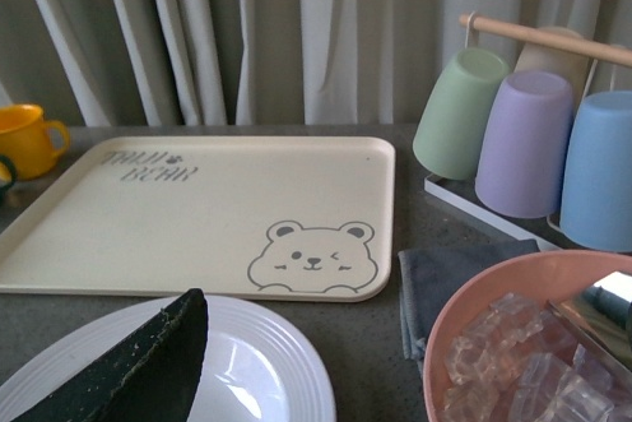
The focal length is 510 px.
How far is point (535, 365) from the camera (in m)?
0.280
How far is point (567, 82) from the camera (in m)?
0.385
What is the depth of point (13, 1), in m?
0.636
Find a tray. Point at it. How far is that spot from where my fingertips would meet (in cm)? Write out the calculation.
Where the fingertips would meet: at (415, 306), depth: about 10.0 cm
Tray: at (153, 217), depth: about 52.4 cm
Forward = object depth - fingertip depth = 52.4 - 10.0 = 42.4 cm
Right of the fingertips: about -23.8 cm
Down from the fingertips: about 0.4 cm
Distance = sqrt(forward^2 + right^2 + down^2) = sqrt(42.4^2 + (-23.8)^2 + 0.4^2) = 48.6 cm
